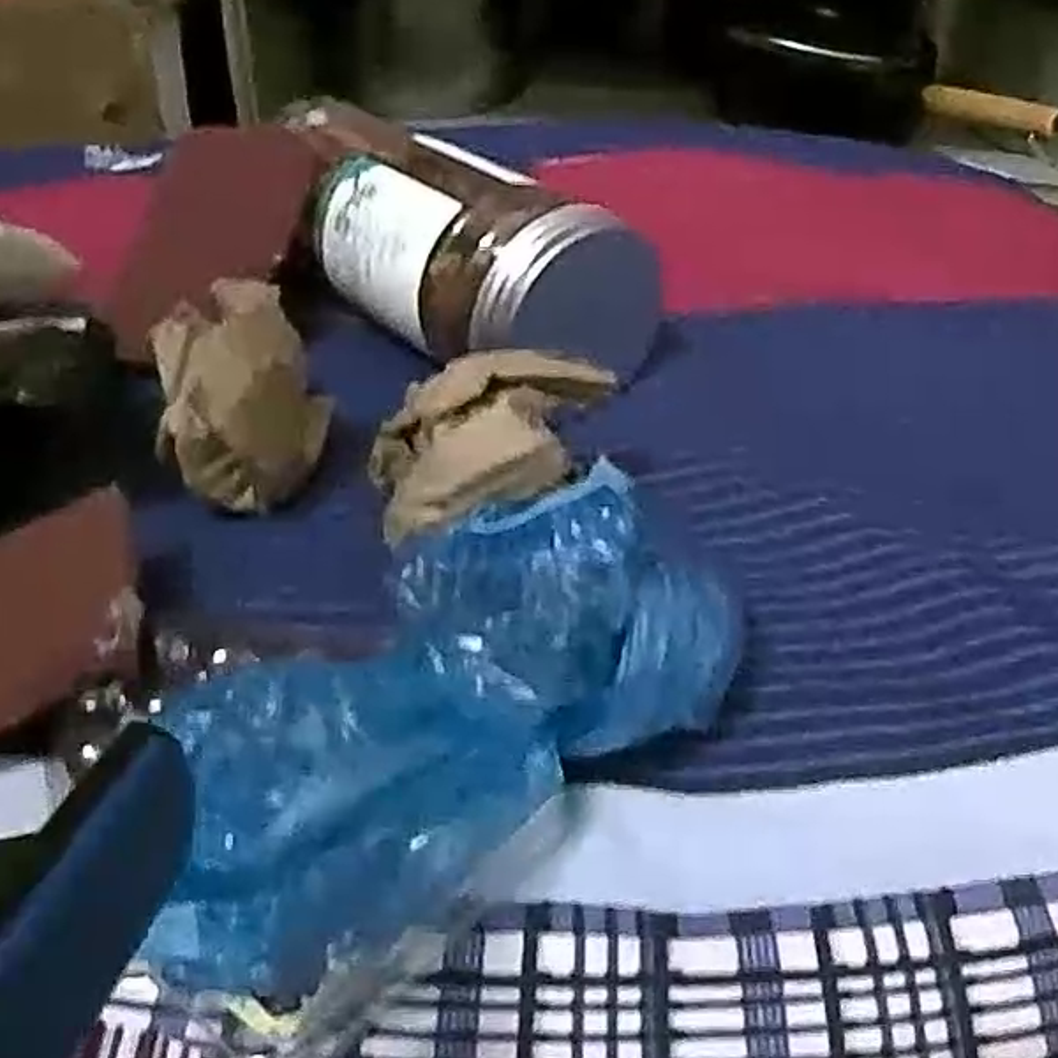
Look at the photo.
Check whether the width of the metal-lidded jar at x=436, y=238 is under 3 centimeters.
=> nope
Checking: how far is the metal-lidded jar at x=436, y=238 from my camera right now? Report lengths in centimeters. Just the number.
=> 28.3
